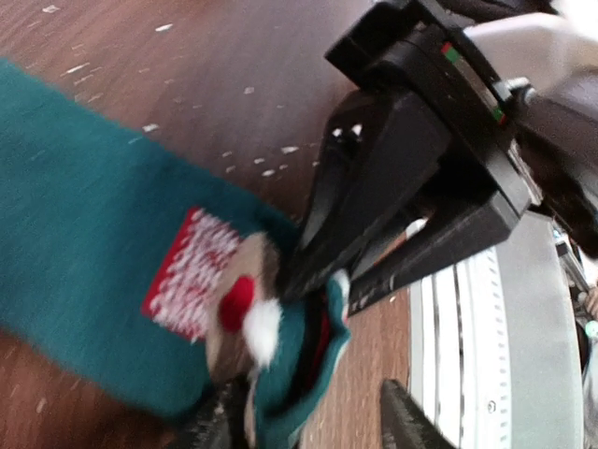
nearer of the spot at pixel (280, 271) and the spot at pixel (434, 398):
The spot at pixel (280, 271)
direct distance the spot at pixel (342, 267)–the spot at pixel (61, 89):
139 millimetres
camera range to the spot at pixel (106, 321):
77 millimetres
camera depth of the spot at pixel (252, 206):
126 millimetres
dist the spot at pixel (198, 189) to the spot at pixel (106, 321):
59 millimetres
